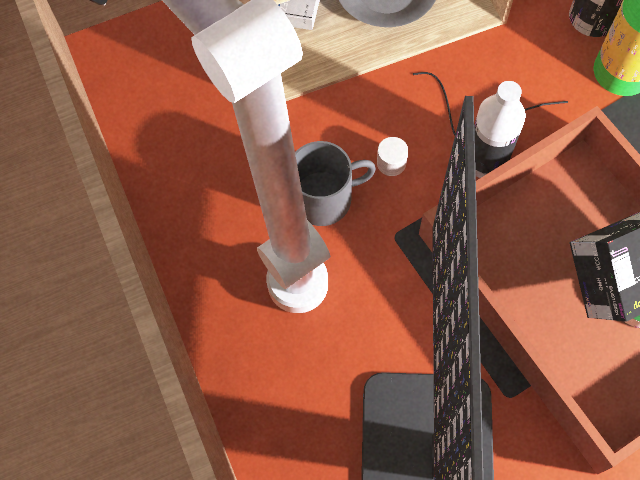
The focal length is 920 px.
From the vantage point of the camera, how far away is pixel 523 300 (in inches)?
49.99

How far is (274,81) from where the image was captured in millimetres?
800

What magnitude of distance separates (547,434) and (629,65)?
536mm

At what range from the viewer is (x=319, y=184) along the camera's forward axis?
1.341 metres

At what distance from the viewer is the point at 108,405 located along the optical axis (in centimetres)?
218.1

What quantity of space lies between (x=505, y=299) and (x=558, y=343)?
92 millimetres

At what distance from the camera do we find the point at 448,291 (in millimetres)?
952

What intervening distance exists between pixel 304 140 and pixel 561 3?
0.469m

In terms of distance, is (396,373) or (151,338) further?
(396,373)

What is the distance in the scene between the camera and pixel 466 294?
2.639 feet

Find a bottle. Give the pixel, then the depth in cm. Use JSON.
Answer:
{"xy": [498, 128], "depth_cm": 120.6}

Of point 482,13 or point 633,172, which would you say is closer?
point 633,172

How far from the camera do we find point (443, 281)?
100.6 centimetres

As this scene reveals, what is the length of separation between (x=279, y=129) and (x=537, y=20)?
0.729 m

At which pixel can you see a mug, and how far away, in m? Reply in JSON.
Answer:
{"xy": [327, 179], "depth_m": 1.344}

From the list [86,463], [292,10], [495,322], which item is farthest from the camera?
[86,463]

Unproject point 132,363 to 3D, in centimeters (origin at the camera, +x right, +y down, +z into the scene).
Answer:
(-45.2, 29.8, 221.7)

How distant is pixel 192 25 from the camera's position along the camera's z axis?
79.9cm

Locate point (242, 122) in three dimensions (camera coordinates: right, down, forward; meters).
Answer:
(-0.072, -0.109, 0.851)
